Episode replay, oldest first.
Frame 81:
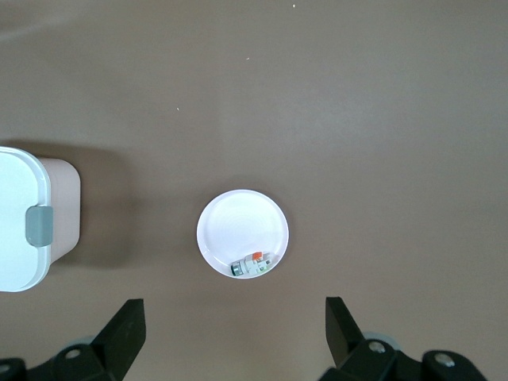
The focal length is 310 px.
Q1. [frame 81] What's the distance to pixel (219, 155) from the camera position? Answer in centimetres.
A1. 61.3

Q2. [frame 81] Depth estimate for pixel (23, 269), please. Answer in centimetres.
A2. 49.0

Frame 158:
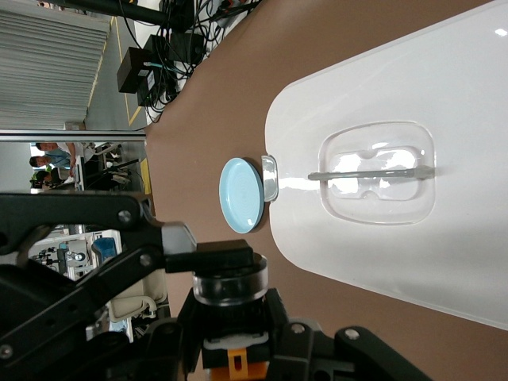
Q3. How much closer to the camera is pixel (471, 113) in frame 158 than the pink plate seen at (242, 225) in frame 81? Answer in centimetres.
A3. 40.2

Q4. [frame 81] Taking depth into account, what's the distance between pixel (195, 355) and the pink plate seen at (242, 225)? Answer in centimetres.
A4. 31.2

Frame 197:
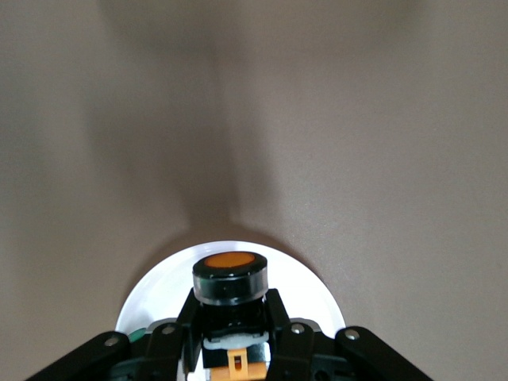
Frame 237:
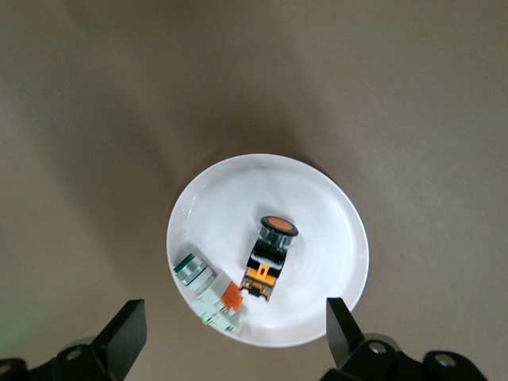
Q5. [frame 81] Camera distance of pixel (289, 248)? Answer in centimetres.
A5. 63.3

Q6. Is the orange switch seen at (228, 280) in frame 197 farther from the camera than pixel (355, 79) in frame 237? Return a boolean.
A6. false

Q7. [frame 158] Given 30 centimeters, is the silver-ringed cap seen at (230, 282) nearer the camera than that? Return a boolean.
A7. true

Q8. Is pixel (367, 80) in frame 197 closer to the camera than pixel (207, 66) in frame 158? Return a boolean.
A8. true

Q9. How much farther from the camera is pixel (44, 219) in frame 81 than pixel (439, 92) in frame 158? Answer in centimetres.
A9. 24.2

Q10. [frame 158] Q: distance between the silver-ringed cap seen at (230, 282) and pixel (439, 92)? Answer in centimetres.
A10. 22.4

